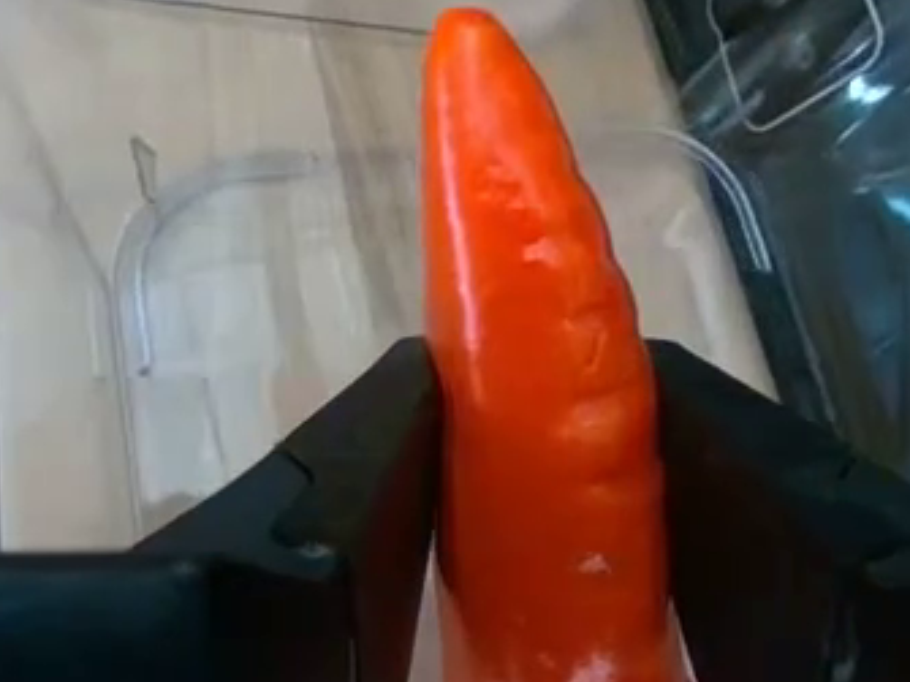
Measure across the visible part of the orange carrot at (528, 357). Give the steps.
True size ≈ 2.2 cm
Edges: (437, 361), (646, 352)
Apparent size = √((646 − 437)² + (361 − 352)²) = 209 px
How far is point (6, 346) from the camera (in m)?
0.16
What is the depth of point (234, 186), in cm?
18.2
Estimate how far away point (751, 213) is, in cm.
22.7
